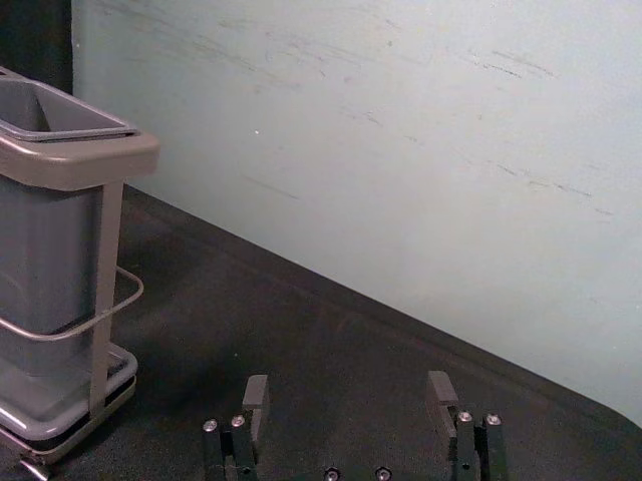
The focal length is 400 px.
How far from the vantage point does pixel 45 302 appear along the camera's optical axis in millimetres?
166

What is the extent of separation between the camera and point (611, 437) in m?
0.353

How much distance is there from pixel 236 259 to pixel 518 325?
54.0 cm

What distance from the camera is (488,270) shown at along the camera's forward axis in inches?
26.68

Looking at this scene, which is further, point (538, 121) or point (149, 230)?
point (538, 121)

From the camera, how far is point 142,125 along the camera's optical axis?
30.81 inches

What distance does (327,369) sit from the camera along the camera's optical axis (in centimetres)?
31.8

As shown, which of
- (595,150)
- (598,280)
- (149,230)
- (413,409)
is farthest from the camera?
(598,280)

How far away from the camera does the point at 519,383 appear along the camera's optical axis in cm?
37.5

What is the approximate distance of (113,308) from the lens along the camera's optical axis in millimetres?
188

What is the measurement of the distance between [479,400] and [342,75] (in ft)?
1.680

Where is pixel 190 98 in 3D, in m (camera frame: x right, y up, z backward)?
(-0.242, 0.266, -0.732)

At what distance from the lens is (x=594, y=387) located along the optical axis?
697mm

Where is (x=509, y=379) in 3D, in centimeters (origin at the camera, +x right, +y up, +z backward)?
(18.1, -13.2, -37.6)

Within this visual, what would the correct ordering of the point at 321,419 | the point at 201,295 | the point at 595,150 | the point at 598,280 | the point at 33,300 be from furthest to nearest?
1. the point at 598,280
2. the point at 595,150
3. the point at 201,295
4. the point at 321,419
5. the point at 33,300

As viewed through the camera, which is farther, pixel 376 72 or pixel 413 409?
pixel 376 72

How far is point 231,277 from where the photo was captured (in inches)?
15.12

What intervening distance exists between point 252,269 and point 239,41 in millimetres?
456

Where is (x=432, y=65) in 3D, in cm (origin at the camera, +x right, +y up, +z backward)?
(16.9, 26.4, -59.0)

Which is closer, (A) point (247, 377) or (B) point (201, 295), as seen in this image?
(A) point (247, 377)

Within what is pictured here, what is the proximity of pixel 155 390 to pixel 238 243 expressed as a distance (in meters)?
0.208

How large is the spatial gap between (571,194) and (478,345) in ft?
1.017

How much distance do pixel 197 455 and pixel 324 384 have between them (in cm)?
10.7
